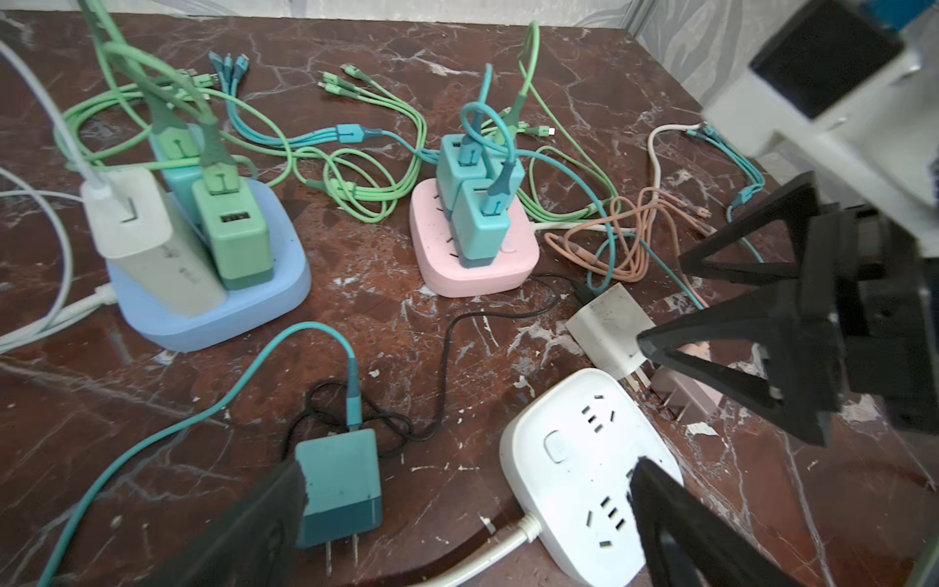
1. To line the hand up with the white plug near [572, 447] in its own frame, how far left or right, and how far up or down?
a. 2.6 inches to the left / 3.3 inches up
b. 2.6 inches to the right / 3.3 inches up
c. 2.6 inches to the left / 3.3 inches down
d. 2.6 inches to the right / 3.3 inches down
d. 2.6 inches to the right / 3.3 inches down
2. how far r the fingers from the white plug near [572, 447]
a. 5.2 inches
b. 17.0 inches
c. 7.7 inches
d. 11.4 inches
a. 5.2 inches
